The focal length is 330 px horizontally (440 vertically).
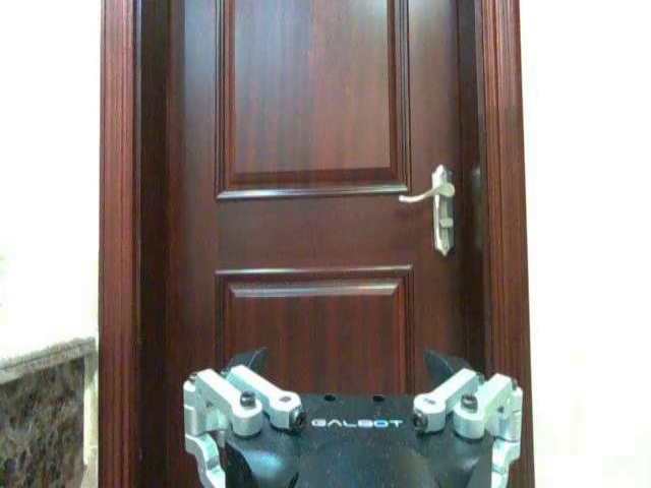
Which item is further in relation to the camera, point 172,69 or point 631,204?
point 172,69

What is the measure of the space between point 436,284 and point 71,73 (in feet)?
2.788

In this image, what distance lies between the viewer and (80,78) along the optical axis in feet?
2.256

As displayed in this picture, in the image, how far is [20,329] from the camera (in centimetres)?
64.6

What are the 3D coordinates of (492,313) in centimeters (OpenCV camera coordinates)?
(30.4, 9.6, 62.0)

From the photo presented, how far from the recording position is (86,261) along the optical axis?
0.652m

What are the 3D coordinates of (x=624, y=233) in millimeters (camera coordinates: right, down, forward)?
(553, -17, 622)

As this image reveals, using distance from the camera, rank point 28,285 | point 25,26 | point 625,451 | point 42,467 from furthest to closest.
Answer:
point 25,26 → point 28,285 → point 625,451 → point 42,467

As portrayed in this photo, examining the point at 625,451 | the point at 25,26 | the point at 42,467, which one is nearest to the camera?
the point at 42,467

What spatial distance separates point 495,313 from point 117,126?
78.8 centimetres

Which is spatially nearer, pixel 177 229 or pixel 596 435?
pixel 596 435

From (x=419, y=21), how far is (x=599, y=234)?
0.500 metres

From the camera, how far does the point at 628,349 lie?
0.612 m

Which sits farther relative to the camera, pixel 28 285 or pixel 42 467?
pixel 28 285

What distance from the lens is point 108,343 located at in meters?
0.638

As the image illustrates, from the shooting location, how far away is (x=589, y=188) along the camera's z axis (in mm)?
628

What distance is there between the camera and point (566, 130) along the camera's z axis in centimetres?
63.5

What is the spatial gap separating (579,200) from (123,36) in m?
0.932

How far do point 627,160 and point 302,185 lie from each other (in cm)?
64.2

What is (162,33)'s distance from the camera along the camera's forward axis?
750mm

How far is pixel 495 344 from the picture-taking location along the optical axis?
61.4 centimetres

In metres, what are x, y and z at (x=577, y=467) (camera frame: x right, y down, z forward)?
(0.453, 0.306, 0.605)

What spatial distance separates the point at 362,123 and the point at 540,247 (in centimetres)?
41.1
